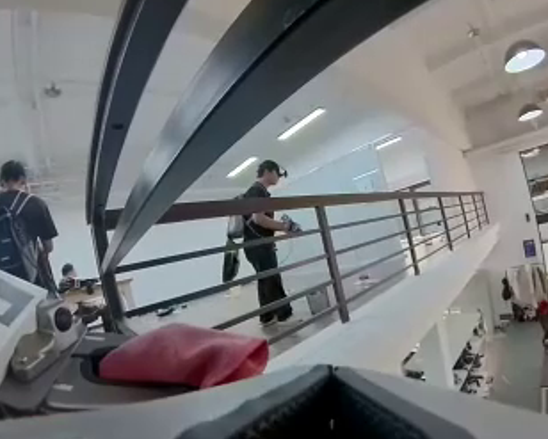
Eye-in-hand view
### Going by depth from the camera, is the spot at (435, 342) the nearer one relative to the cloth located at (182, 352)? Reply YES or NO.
NO

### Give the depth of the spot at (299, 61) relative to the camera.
0.3 feet

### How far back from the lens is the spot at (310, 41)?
0.3 feet

